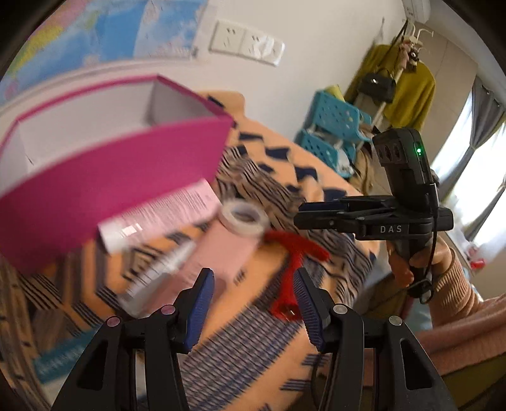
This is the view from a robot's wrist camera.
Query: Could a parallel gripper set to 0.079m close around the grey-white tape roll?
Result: Yes
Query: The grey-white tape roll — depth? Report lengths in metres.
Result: About 0.219m
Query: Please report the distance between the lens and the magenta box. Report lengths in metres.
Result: About 0.105m
